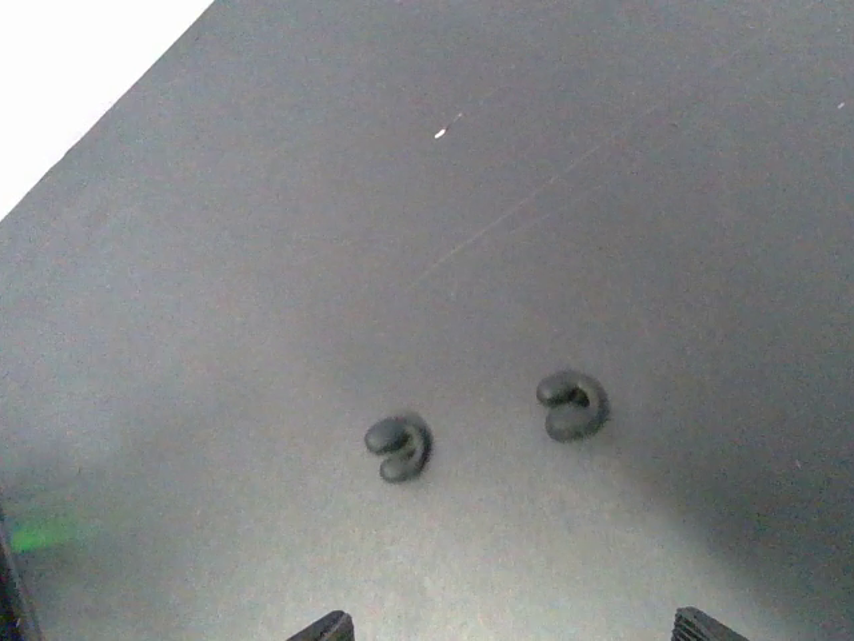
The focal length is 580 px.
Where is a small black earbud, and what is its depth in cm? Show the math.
Position in the image: (399, 433)
Opposite edges: (388, 418), (415, 475)
Span in pixels = √((415 - 388)² + (475 - 418)²) = 63 px
Real span ≈ 2.6 cm
Distance from the camera = focal length × real span / span in pixels = 580 × 2.6 / 63 = 23.9 cm
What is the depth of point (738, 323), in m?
0.214
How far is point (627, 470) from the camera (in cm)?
20.7
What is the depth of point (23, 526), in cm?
29.8
